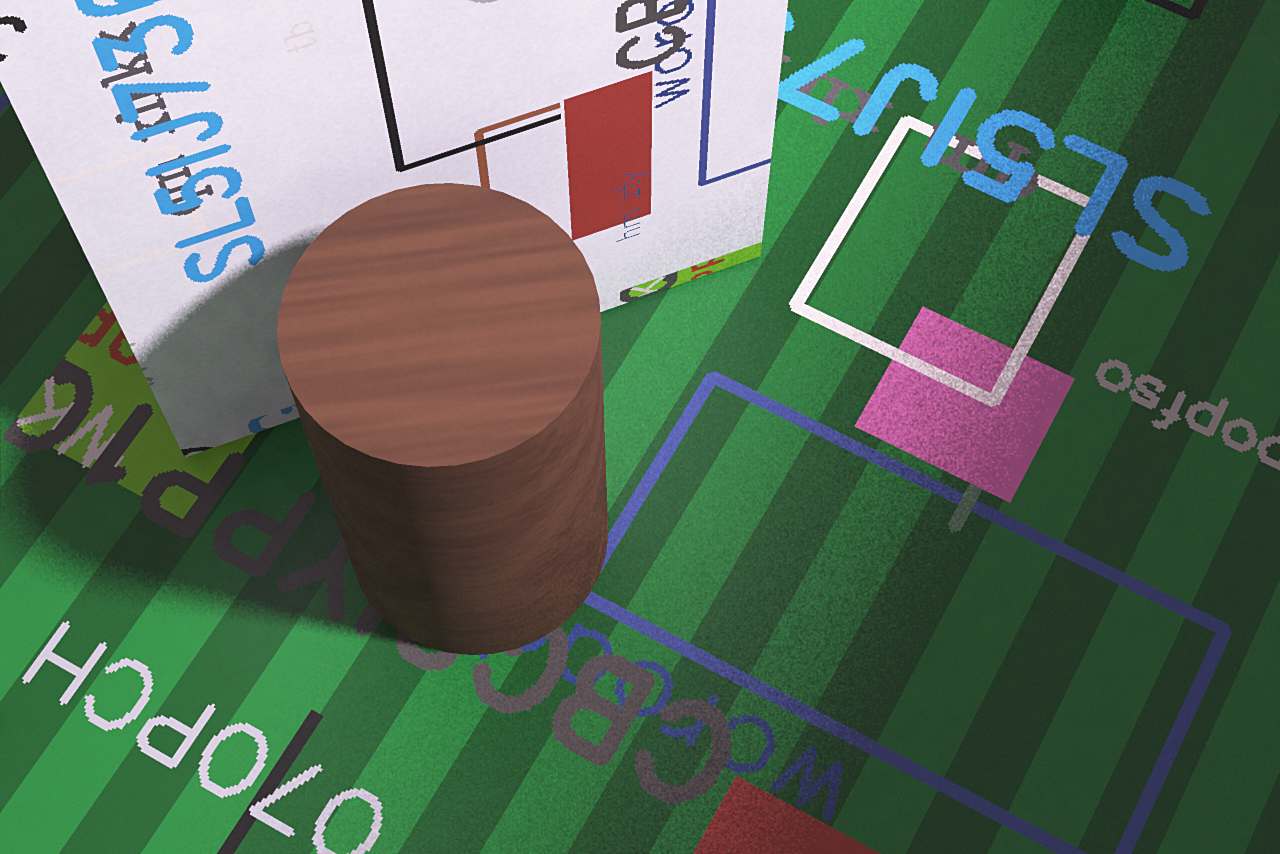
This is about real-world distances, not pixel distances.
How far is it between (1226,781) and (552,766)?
9.7 centimetres

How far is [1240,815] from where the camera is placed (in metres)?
0.282

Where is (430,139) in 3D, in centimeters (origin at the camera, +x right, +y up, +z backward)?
(-2.7, 3.7, -25.8)

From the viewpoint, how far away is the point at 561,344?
0.239 metres

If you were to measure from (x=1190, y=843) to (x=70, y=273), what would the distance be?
0.634 feet

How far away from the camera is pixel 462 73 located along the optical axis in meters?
0.248

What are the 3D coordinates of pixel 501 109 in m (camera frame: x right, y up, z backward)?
(-0.018, 0.041, -0.258)

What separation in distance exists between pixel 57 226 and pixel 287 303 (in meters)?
0.099

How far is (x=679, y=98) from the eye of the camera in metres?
0.272

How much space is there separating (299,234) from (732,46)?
0.063 metres

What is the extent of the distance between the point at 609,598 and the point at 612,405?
0.105 feet

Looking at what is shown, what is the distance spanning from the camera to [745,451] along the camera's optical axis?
12.07 inches

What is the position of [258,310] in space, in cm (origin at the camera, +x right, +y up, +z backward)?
(-5.3, 1.6, -27.7)

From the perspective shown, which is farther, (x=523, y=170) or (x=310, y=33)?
(x=523, y=170)

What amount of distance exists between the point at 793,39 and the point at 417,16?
0.392 feet

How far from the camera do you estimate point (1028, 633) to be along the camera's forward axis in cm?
29.4

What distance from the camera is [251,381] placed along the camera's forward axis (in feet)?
0.962

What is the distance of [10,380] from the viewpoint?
0.312 meters

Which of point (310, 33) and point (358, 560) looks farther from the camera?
point (358, 560)

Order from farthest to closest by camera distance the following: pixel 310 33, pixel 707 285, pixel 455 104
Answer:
pixel 707 285 → pixel 455 104 → pixel 310 33

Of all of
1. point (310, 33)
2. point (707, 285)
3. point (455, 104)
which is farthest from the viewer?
point (707, 285)

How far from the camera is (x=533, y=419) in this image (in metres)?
0.235

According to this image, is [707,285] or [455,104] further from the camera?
[707,285]
